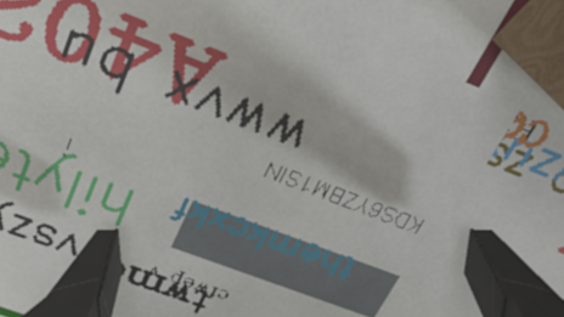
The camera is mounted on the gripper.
- the point at (58, 15) lateral offset from jaws: Left by 45mm
- the point at (58, 15) forward distance from tips along the gripper's axis: 9mm
